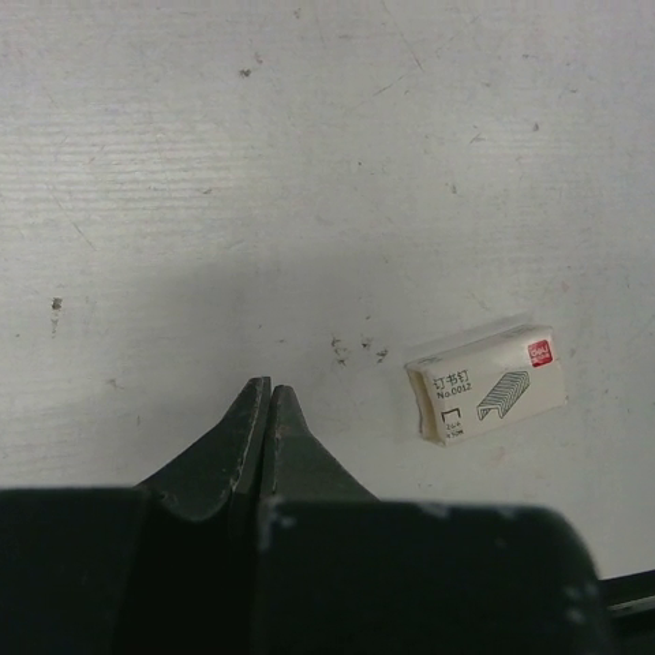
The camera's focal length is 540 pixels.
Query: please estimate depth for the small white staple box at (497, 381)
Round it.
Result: 19cm
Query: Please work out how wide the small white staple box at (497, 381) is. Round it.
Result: 3cm
